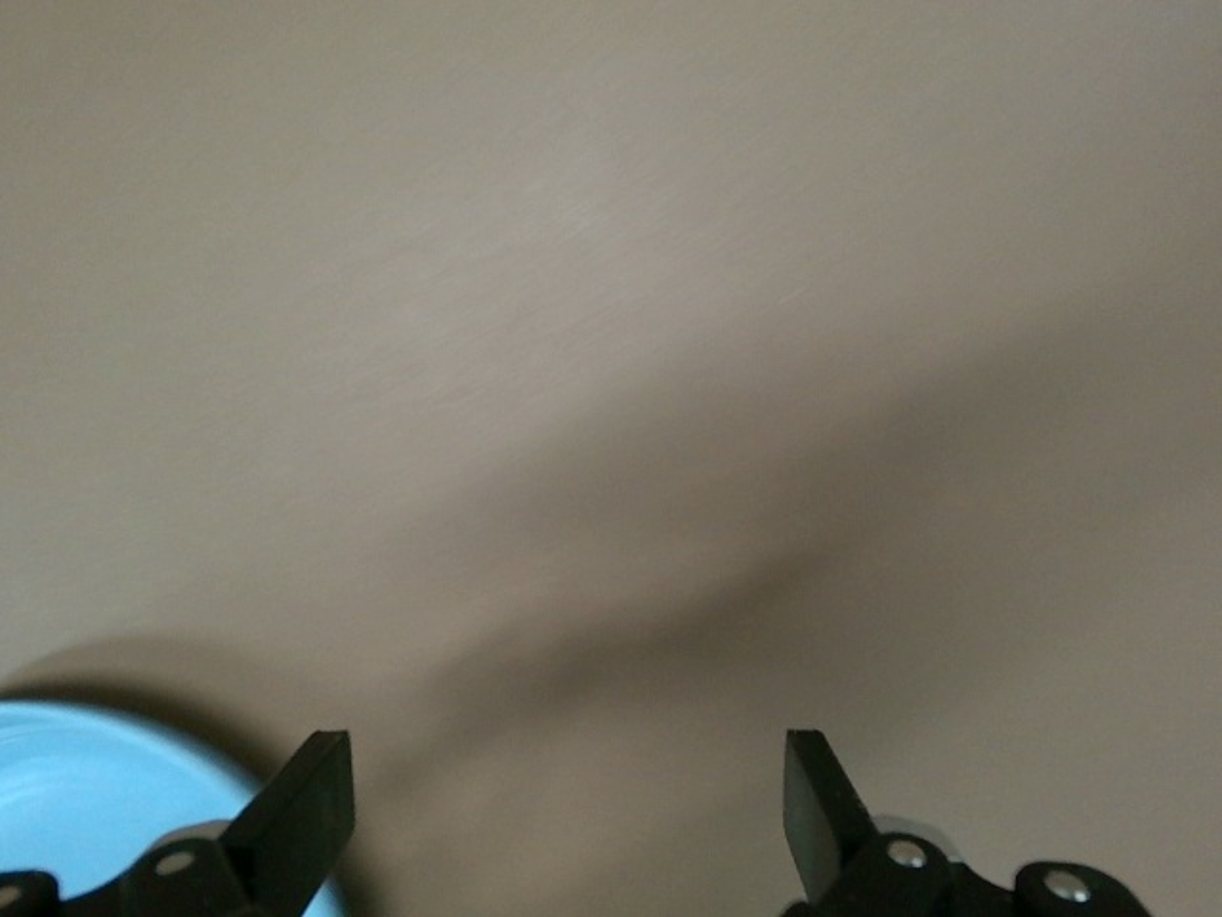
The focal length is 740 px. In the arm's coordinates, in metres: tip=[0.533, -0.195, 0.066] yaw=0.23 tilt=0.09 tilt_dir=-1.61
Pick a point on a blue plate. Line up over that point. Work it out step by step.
Blue plate: pixel (96, 782)
Where the gripper would land: (590, 621)
Error right in the picture: about -0.165 m
Error up in the picture: about -0.051 m
Picture right, in the arm's axes = (cos(yaw), sin(yaw)) = (cos(0.23), sin(0.23)) = (0.974, 0.228)
Picture up, in the arm's axes = (-sin(yaw), cos(yaw)) = (-0.228, 0.974)
Move = error right * picture right + error up * picture up = -0.165 * (0.974, 0.228) + (-0.051) * (-0.228, 0.974) = (-0.149, -0.087) m
Target = tip + move = (0.533, -0.195) + (-0.149, -0.087) = (0.384, -0.282) m
Distance to move = sqrt((-0.149)^2 + (-0.087)^2) = 0.173 m
Lined up before moving (within 0.02 m)? 0.173 >= 0.02, so no
